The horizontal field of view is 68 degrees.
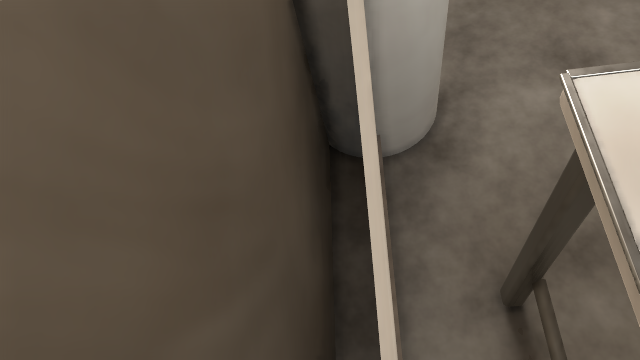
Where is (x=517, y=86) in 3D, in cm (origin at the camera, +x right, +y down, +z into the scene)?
(62.3, -29.5, 148.7)

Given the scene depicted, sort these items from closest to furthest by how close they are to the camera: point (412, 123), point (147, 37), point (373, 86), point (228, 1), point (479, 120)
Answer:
point (147, 37)
point (228, 1)
point (373, 86)
point (412, 123)
point (479, 120)

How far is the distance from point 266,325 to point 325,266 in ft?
1.881

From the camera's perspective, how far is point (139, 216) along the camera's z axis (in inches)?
11.55

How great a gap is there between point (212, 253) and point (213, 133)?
0.367 ft

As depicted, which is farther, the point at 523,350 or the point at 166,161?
the point at 523,350

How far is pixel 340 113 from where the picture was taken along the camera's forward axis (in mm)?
1278

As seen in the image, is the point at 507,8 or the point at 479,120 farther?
the point at 507,8

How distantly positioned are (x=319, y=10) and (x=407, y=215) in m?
0.617

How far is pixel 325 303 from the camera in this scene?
1.068 meters

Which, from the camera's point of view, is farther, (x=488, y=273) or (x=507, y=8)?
(x=507, y=8)

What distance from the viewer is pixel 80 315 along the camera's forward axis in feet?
0.753

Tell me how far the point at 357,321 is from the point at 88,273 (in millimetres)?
1026

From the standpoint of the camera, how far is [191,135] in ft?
1.273

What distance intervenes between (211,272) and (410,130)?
1.042 m

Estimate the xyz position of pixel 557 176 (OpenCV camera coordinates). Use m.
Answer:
(0.659, -0.010, 1.309)

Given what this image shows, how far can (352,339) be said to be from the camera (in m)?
1.173

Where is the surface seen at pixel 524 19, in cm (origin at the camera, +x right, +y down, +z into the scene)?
(70.6, -55.4, 162.7)

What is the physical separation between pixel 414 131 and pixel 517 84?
1.315 feet

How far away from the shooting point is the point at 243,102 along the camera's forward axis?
0.552 metres

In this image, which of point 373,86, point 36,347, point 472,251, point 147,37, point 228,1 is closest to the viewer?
point 36,347

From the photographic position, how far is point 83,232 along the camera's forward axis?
0.780 feet

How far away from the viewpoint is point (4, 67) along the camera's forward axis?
0.197 meters
